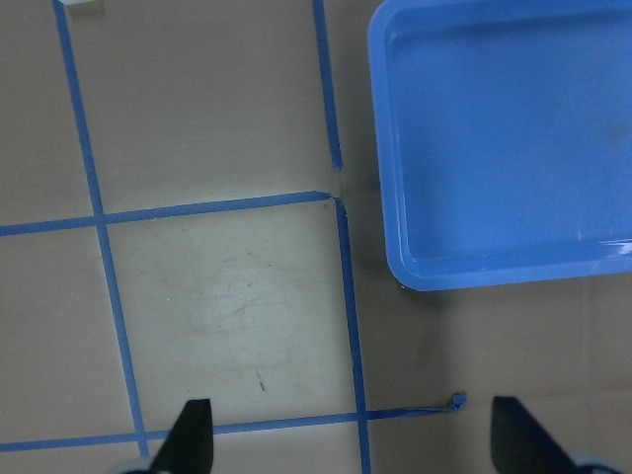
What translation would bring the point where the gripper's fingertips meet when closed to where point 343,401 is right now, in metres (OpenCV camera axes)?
(0.014, 0.116, 0.329)

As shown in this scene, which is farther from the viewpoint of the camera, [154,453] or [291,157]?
[154,453]

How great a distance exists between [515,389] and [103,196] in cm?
47.1

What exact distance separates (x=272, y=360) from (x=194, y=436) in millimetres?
367

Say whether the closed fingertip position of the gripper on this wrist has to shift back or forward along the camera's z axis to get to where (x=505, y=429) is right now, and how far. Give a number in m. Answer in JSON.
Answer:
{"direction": "back", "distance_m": 0.025}

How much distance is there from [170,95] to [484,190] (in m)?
0.318

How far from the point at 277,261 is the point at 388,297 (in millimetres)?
119

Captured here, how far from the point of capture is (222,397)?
1.609ft

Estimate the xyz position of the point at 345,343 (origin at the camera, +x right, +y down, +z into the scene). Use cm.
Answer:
(2.8, 10.9, 47.9)

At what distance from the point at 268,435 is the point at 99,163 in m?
0.334

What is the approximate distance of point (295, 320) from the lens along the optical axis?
1.560ft

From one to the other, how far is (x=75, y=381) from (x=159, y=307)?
0.414ft

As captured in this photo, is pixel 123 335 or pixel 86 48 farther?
pixel 123 335

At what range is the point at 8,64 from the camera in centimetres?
43.6

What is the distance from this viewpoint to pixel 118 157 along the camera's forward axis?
45.0 centimetres

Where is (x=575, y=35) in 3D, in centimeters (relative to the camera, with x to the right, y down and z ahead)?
(23.9, -19.0, 42.5)

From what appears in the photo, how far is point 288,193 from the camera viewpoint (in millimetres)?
454

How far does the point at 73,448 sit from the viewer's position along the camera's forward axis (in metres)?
0.502

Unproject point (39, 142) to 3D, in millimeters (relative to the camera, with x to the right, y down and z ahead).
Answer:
(-273, -95, 448)

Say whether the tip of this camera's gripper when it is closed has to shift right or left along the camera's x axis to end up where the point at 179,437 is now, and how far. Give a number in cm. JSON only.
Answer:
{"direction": "left", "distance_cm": 4.9}

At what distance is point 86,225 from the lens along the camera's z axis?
46.1cm

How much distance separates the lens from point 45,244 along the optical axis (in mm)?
465

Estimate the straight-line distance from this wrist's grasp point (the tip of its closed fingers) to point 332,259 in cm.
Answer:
30.6

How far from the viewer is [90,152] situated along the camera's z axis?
45.0 cm

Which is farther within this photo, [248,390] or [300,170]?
[248,390]
